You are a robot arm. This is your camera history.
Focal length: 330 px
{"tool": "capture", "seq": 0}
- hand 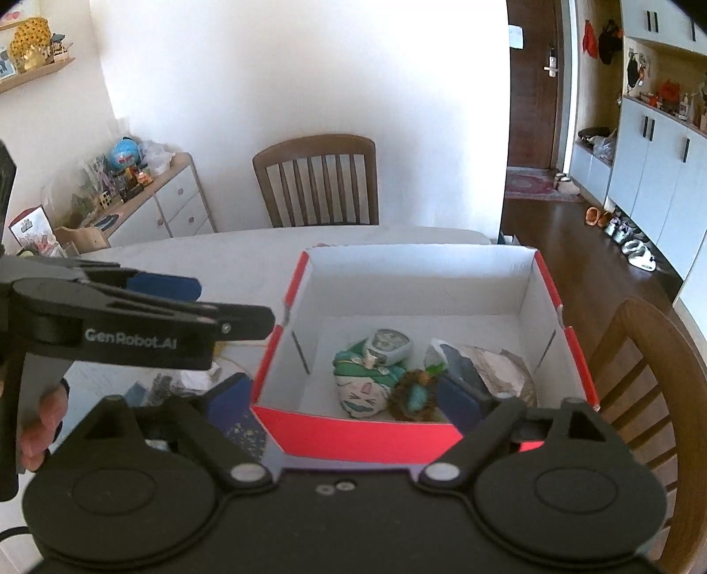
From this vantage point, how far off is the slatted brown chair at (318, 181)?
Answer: 119.1 cm.
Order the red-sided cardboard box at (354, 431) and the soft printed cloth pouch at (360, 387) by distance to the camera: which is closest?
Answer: The red-sided cardboard box.
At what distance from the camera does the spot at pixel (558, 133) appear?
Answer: 217.5 cm.
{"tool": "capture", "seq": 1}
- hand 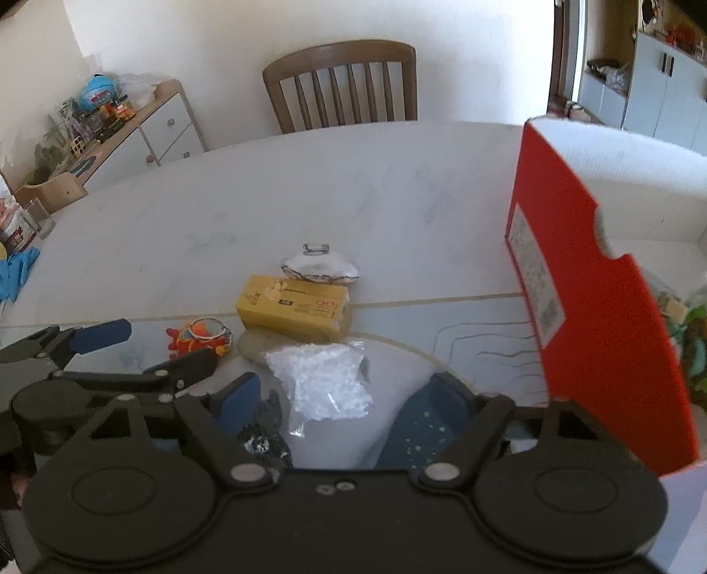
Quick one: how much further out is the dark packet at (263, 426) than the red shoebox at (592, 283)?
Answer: 5.1 cm.
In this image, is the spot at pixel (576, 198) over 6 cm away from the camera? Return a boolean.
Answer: True
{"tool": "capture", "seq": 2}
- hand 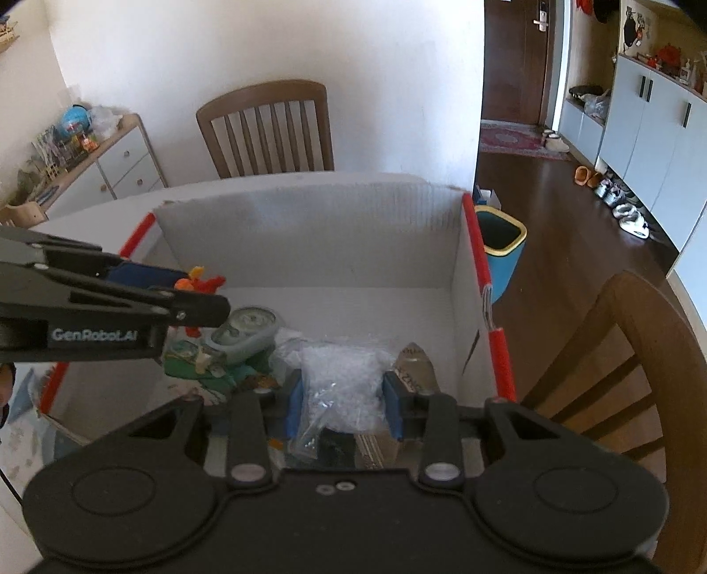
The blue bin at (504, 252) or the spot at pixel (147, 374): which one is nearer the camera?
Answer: The spot at pixel (147, 374).
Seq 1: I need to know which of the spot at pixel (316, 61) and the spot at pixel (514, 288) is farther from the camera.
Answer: The spot at pixel (316, 61).
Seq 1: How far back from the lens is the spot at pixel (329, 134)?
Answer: 39.8 cm.
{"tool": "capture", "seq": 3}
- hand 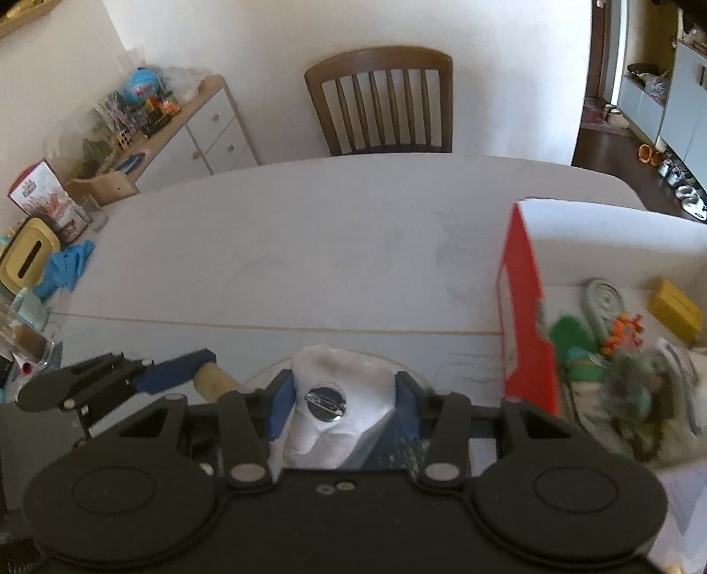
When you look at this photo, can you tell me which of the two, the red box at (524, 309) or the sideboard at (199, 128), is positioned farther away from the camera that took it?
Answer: The sideboard.
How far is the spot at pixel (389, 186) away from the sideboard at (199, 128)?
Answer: 75.4 cm.
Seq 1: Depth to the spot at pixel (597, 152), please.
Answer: 16.8 cm.
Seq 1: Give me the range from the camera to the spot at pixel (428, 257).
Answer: 25.0 cm.
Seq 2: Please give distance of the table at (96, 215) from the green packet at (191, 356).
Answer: 55.3 cm.
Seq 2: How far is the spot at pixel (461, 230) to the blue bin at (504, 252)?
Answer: 83.7 cm.
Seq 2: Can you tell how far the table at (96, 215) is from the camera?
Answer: 52.0 cm.
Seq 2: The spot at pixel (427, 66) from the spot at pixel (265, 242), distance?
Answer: 95.5 cm.
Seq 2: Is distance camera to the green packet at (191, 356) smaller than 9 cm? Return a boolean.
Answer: False
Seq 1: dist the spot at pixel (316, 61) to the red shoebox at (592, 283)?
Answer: 96.5 cm.
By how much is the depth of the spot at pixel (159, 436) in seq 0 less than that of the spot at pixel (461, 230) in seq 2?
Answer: 15.2 cm.
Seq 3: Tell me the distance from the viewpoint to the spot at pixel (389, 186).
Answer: 42.4 cm.
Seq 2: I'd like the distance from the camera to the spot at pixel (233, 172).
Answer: 109.8 cm.
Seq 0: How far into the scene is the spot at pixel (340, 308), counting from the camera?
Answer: 43.5 cm.
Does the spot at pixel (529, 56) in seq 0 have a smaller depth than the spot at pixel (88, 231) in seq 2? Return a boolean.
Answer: False
